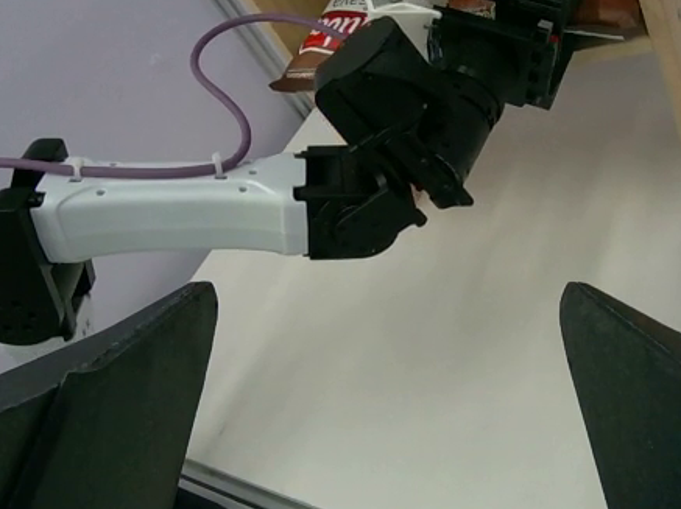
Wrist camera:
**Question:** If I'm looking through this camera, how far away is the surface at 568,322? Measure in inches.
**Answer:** 5.5 inches

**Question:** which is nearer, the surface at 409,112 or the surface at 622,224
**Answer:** The surface at 409,112

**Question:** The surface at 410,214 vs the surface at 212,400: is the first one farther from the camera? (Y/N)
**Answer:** N

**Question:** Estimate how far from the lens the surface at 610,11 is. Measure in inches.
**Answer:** 16.5 inches

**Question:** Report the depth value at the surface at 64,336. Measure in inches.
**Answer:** 18.2 inches

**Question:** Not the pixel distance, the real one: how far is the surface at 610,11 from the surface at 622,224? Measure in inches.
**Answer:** 10.4 inches

